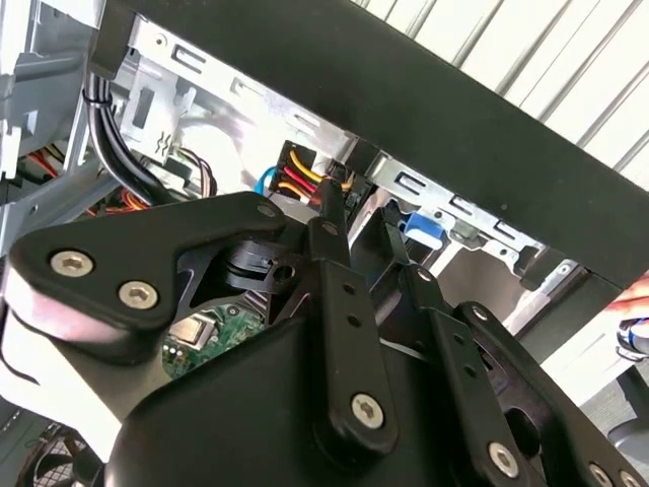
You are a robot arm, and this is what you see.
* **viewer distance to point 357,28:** 5 inches.
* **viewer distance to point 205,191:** 11 inches.
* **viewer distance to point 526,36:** 11 inches.
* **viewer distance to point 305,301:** 4 inches.
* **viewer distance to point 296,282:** 4 inches.
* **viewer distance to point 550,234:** 6 inches.
